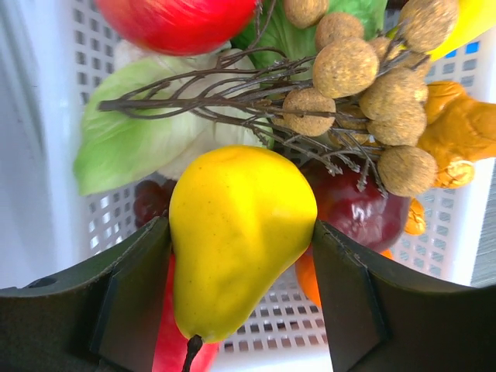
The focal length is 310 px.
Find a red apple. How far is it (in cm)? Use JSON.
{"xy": [173, 27], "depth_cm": 12.1}
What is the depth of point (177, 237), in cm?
12.7
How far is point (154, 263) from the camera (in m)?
0.12
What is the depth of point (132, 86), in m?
0.15
